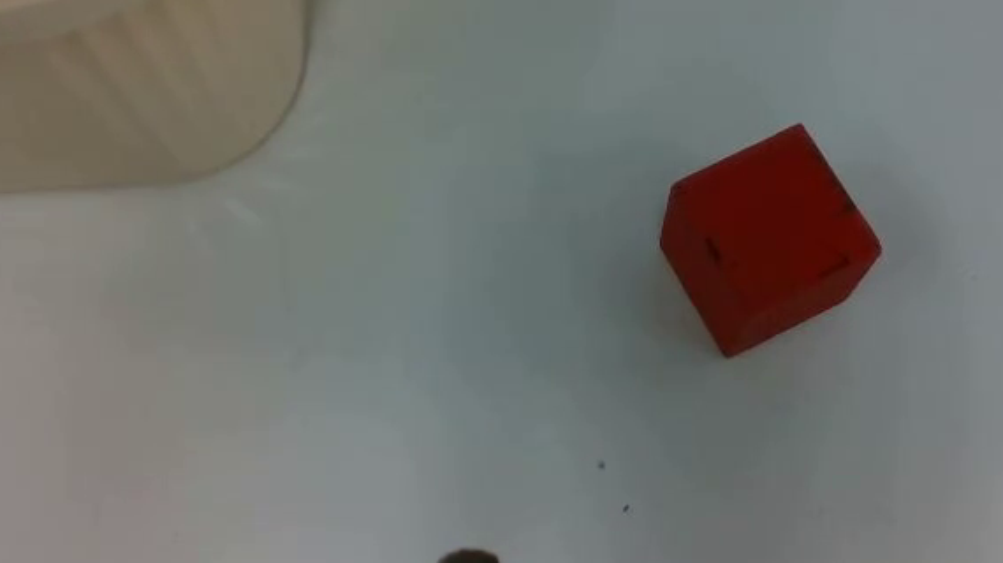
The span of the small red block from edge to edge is 0.067 meters.
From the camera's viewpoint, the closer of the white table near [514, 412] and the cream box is the cream box.
